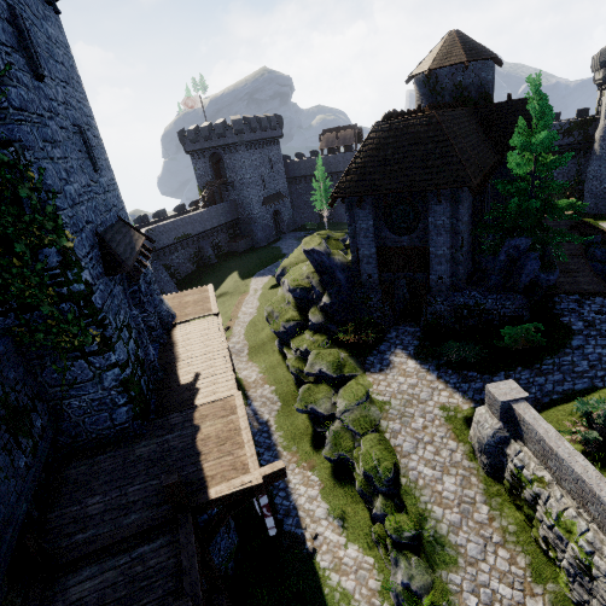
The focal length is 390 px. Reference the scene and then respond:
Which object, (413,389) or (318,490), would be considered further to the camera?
(413,389)

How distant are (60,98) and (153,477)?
39.4 ft

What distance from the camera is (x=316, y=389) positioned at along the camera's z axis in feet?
62.8

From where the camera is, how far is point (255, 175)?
56.1 meters

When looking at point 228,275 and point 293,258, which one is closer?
point 293,258

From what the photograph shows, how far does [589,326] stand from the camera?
1609 centimetres

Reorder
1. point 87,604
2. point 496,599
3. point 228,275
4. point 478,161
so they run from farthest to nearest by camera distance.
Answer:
point 228,275
point 478,161
point 496,599
point 87,604

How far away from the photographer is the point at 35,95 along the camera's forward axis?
33.9ft

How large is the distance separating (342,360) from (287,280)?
8421 millimetres

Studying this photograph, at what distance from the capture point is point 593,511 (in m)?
9.49

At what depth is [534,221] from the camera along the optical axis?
18056mm

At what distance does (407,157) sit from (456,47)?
45.3 ft

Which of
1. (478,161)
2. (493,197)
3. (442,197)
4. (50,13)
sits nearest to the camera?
(50,13)

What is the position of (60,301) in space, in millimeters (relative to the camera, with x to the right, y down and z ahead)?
(-6278, -34, 10183)

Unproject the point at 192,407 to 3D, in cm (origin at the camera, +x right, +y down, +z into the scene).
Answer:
(-358, 341, 1255)

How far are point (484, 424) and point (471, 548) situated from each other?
12.9ft

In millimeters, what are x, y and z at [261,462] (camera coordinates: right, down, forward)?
(-1919, 7490, 17857)

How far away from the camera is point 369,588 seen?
39.3 ft

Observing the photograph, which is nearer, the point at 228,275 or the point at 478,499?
the point at 478,499

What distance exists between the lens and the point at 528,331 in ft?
53.8

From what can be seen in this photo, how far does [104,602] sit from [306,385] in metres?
13.0

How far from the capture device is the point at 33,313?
1010 cm

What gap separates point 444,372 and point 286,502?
9.00 metres
